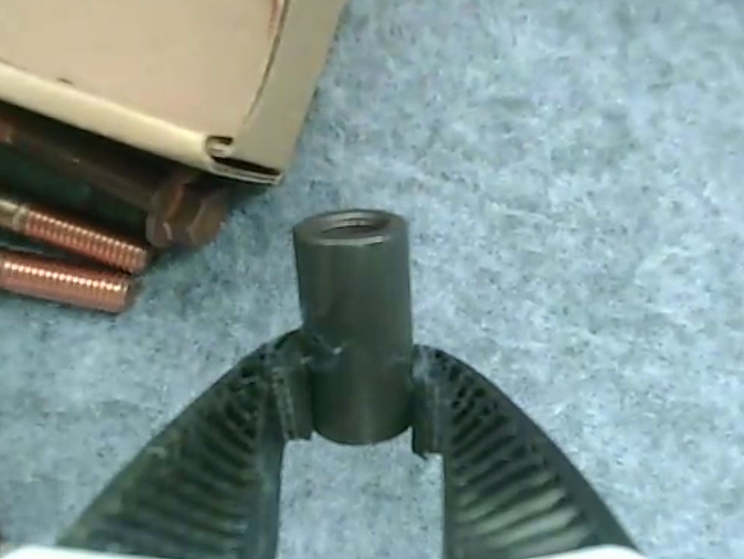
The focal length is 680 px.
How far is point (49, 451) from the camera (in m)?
0.159
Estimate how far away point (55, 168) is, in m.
0.149
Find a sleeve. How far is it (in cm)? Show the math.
Location: (353, 313)
Opposite edges: (350, 211), (360, 443)
Span in the image = √((360 - 350)² + (443 - 211)²) = 232 px
True span ≈ 3.9 cm
Depth = focal length · true span / span in the image = 680 · 3.9 / 232 = 11.4 cm
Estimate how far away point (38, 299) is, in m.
0.159
